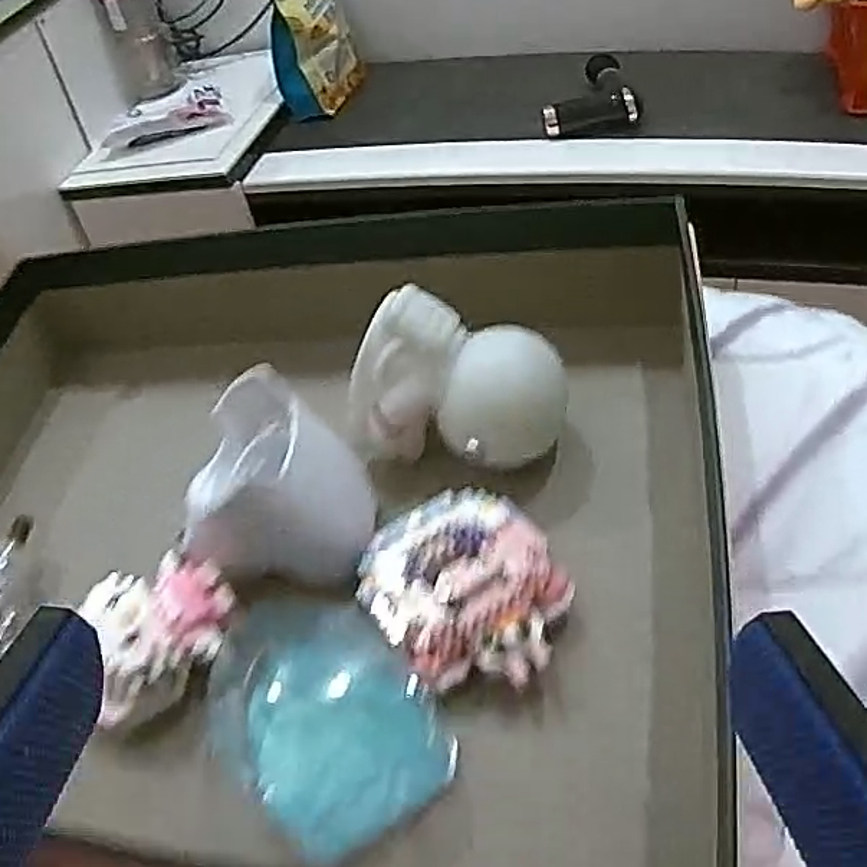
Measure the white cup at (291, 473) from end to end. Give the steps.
Real size ≈ 5.2 cm
Endpoints: (260, 579), (311, 409)
Apparent size = √((311 − 260)² + (579 − 409)²) = 177 px
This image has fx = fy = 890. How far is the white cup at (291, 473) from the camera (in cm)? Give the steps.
Distance = focal length × real size ÷ apparent size = 890 × 5.2 ÷ 177 = 26.1 cm
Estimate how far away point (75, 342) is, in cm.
37.7
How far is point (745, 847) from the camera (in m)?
0.187
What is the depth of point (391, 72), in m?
1.317
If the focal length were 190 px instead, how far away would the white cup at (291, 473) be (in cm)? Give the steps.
Distance = focal length × real size ÷ apparent size = 190 × 5.2 ÷ 177 = 5.6 cm
